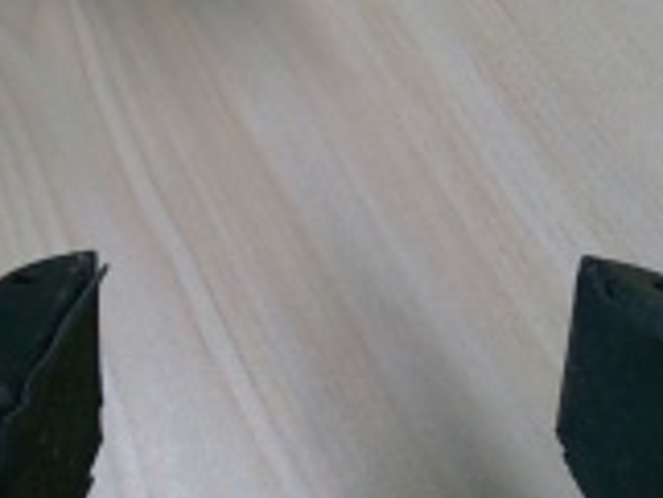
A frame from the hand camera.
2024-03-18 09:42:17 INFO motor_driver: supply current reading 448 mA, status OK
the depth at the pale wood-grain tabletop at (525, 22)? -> 7.2 in
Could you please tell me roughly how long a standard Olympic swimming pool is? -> A standard Olympic swimming pool is 50 metres long.
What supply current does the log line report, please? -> 448 mA
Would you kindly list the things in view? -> A pale wood-grain surface and two dark gripper fingers are in view.
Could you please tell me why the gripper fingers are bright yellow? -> The gripper fingers are actually dark, close to black, rather than bright yellow.
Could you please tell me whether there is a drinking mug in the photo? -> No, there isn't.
